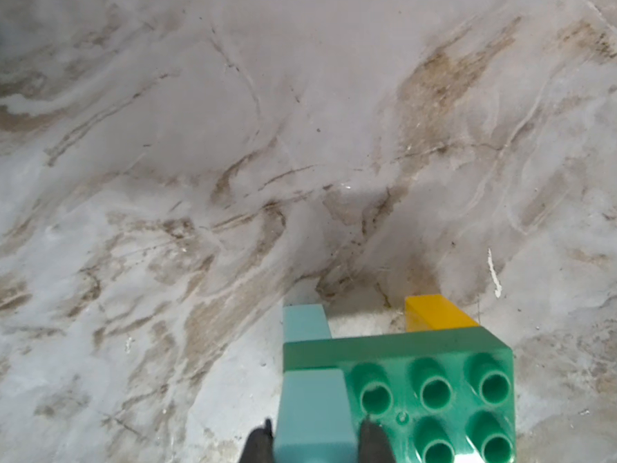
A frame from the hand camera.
Tell me the distance between the spot at pixel column 112, row 98 and the spot at pixel column 91, row 36. Measure in inches.
Around 0.9 inches.
How far is the spot at pixel column 120, row 195 from where the picture was taken in inches?
Close to 6.9 inches.
Quick one: depth of the spot at pixel column 368, row 117 in inches?
It's about 6.9 inches away.
Find the real distance, not the image one, between the spot at pixel column 150, row 406 and the spot at pixel column 141, row 21. Measure in inches.
Just about 5.4 inches.
Is the separation between the spot at pixel column 150, row 406 and the camera under 4 inches?
no
